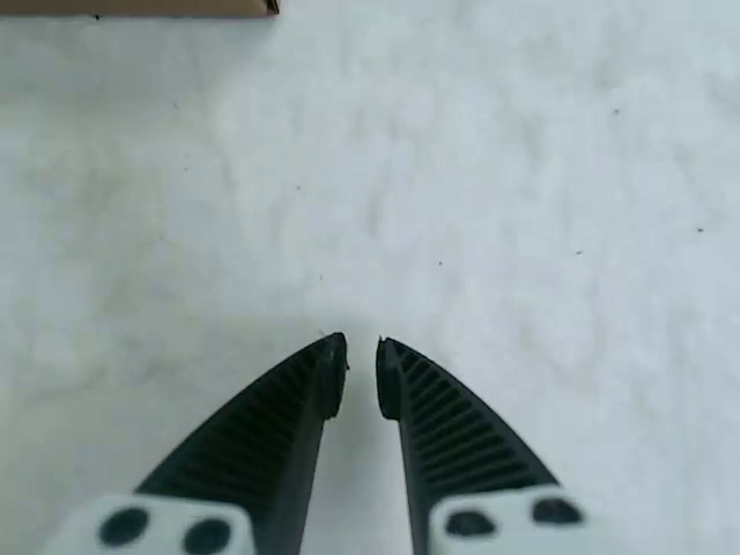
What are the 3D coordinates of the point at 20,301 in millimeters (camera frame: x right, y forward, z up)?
(-117, 170, -8)

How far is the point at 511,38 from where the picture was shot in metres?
0.173

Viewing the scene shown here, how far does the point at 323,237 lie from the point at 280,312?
0.028 meters

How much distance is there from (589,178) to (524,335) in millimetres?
55

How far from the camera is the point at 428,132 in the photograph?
6.74 inches

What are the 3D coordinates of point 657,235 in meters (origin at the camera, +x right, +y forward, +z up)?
(0.088, 0.167, 0.014)

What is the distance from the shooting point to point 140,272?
170 mm

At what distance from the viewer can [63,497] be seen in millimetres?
162

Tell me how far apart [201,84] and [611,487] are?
18.3 centimetres

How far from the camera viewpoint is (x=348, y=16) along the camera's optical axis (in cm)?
17.5

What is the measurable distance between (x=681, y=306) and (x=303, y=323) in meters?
0.119

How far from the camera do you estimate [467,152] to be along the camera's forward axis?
0.170m

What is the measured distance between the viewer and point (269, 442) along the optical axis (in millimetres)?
98

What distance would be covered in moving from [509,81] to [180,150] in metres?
0.111

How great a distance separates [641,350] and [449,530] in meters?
0.116

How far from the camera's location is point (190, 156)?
0.173m

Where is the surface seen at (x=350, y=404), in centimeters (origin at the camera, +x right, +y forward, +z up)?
(-0.9, 16.3, -3.9)

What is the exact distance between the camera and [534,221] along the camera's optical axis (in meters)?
0.168
